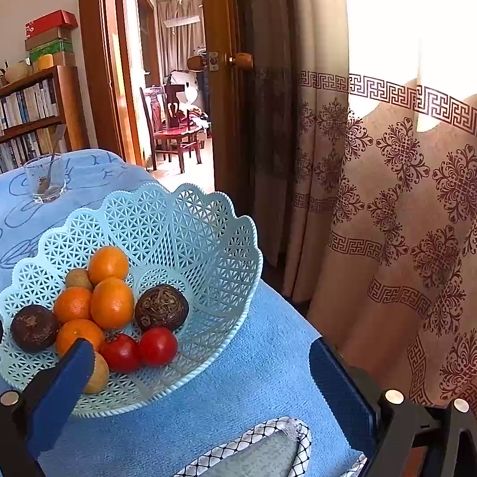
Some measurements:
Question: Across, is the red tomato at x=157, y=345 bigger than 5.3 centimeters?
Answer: No

